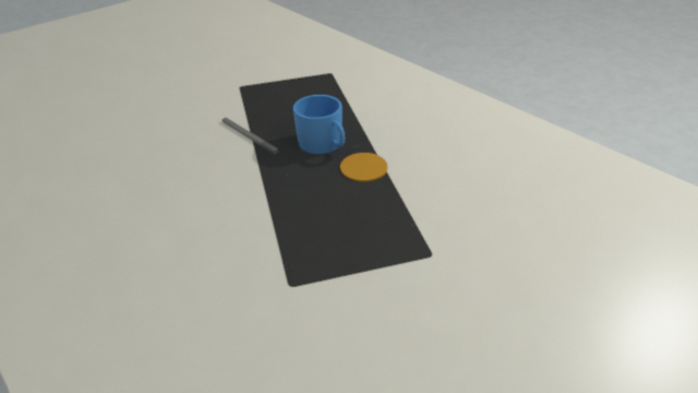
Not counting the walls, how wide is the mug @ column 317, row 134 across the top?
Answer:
0.086 m
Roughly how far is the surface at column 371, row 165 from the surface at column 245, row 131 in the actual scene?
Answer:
0.289 m
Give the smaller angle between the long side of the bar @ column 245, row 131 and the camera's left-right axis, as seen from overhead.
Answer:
46°
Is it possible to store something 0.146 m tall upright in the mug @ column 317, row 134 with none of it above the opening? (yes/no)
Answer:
No
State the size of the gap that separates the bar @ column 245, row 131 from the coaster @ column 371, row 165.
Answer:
0.136 m
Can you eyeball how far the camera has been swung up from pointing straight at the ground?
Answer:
52°
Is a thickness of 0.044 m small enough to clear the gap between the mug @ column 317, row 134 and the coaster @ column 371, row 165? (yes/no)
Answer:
No
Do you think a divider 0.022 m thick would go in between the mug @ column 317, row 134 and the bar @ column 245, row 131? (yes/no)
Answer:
Yes
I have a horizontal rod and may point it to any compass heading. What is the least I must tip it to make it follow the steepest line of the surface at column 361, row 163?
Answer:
0°
